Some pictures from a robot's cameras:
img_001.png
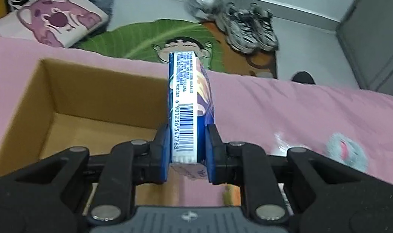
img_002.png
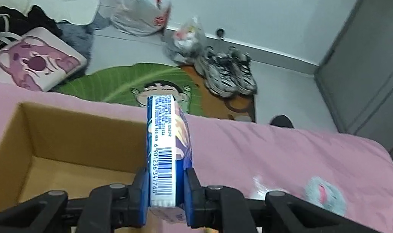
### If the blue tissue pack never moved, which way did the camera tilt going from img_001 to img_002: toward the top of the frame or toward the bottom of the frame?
toward the top of the frame

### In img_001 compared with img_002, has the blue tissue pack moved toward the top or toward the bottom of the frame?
toward the top

